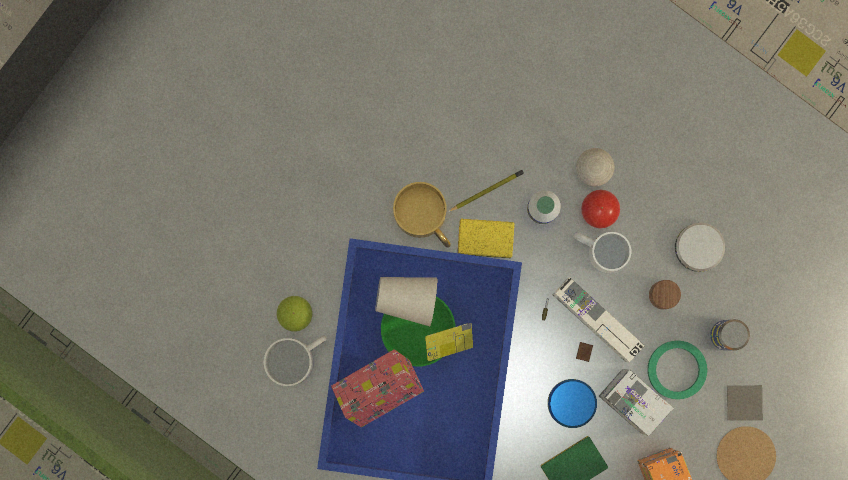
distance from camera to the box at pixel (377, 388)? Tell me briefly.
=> Somewhere near 4.29 metres.
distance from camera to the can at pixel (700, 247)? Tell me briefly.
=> Somewhere near 4.37 metres.
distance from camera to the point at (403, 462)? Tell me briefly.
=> Somewhere near 4.39 metres.
